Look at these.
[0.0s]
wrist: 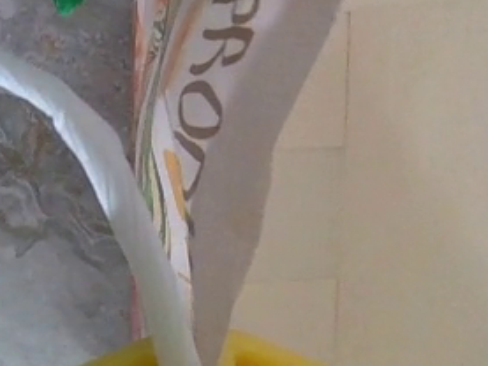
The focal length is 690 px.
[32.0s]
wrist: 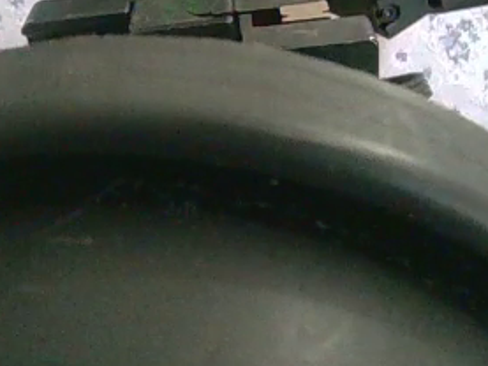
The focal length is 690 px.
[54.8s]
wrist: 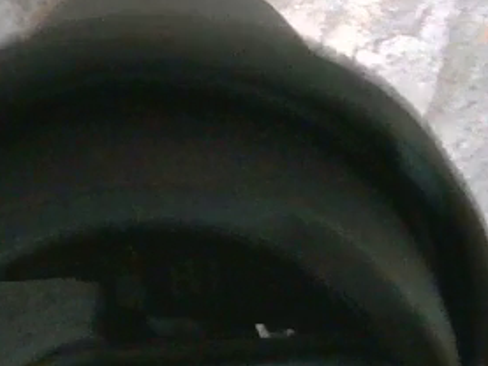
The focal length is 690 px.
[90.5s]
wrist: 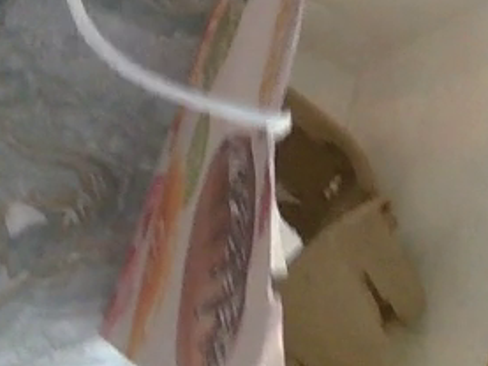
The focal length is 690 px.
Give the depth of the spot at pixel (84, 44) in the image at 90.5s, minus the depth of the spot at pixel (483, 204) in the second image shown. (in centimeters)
36.1
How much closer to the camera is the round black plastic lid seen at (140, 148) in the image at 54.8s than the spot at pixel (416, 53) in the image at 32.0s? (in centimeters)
66.1
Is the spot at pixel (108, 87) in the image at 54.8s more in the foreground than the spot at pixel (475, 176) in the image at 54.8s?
yes
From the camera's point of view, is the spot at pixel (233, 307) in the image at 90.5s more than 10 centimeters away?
yes
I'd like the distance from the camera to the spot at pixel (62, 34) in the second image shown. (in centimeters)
13.0
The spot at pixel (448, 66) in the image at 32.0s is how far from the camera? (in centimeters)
73.0
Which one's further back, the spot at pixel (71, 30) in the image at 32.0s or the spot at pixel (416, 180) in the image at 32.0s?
spot at pixel (71, 30) in the image at 32.0s
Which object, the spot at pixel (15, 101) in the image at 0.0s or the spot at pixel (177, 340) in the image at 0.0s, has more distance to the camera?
spot at pixel (15, 101) in the image at 0.0s
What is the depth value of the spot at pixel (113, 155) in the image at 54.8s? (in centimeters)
6.8
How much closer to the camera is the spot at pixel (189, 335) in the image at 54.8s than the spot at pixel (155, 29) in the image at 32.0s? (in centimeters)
4.8
